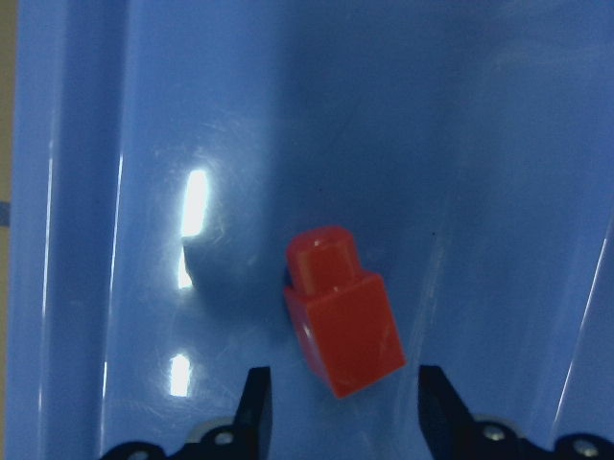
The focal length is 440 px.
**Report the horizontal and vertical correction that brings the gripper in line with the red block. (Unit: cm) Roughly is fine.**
Aligning the claw with the red block in the end effector's frame takes 0 centimeters left and 3 centimeters up.

